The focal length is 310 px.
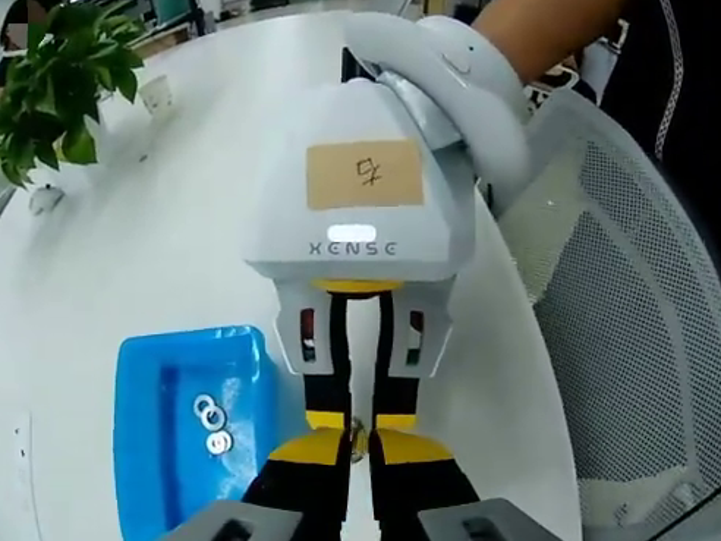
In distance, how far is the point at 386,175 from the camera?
66 mm

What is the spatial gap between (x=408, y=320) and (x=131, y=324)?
27.5 centimetres

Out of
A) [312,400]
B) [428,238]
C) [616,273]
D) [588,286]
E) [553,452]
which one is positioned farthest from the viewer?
[588,286]

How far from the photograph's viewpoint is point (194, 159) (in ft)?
1.27

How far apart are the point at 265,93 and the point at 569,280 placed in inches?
22.64

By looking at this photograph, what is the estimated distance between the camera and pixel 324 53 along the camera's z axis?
0.64 meters

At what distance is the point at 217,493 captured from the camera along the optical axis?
16.7 cm

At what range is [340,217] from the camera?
2.62 inches

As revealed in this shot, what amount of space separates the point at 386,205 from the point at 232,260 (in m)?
0.26

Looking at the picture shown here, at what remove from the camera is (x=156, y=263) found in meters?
0.29

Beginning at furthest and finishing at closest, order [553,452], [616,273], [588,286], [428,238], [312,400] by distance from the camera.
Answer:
[588,286] → [616,273] → [553,452] → [312,400] → [428,238]

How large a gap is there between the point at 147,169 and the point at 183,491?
45.0 cm

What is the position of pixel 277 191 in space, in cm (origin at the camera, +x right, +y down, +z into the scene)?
(-1.9, -1.8, 6.8)

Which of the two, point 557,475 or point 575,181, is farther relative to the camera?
point 575,181

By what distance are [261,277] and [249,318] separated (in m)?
0.04

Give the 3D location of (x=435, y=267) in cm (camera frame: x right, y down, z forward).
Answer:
(1.7, -0.1, 7.0)

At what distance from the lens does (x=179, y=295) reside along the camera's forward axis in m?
0.26

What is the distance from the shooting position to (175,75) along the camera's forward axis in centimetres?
67.7

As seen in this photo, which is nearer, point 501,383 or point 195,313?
point 501,383

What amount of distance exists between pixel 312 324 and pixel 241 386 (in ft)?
0.39

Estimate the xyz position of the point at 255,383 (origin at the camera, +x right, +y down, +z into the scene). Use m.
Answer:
(-0.064, 0.069, 0.173)

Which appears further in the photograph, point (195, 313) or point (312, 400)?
point (195, 313)

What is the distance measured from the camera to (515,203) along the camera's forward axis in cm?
32.1
